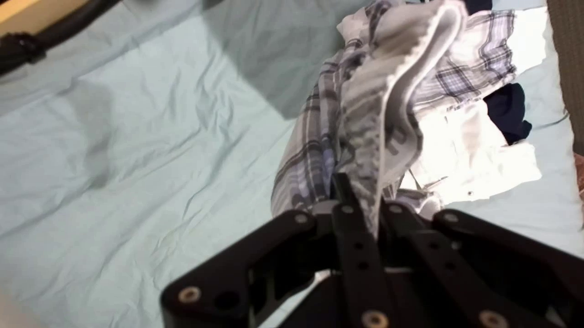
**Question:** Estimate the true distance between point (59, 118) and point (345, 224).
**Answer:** 784 mm.

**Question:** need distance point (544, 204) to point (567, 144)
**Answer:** 162 mm.

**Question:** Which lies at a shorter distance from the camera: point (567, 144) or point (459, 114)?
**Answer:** Point (459, 114).

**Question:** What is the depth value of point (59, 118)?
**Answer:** 700 mm.

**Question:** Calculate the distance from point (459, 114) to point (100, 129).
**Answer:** 735 mm.

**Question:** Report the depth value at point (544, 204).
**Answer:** 862 mm.

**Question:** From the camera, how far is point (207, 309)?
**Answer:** 82 mm.

